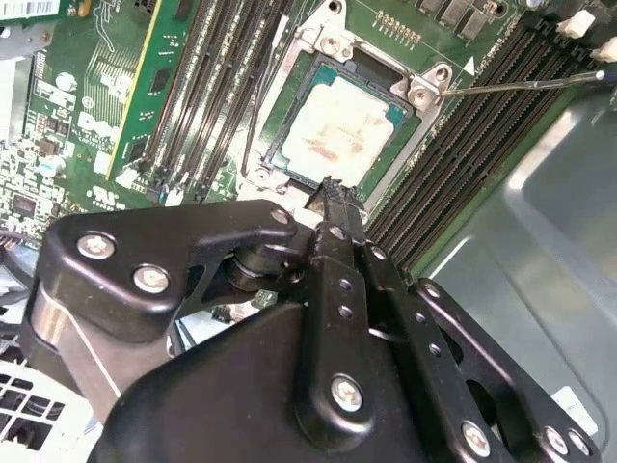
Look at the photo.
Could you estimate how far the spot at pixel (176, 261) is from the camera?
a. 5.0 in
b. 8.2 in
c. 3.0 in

c

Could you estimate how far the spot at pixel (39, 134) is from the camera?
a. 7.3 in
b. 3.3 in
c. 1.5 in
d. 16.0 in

a

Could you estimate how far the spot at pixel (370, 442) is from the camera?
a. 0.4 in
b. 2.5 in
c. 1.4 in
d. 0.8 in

b

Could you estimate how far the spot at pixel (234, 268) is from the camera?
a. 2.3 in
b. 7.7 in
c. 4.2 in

c

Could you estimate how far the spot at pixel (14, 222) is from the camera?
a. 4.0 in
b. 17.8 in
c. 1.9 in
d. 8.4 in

d

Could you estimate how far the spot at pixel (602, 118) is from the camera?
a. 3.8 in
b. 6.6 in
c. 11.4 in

b

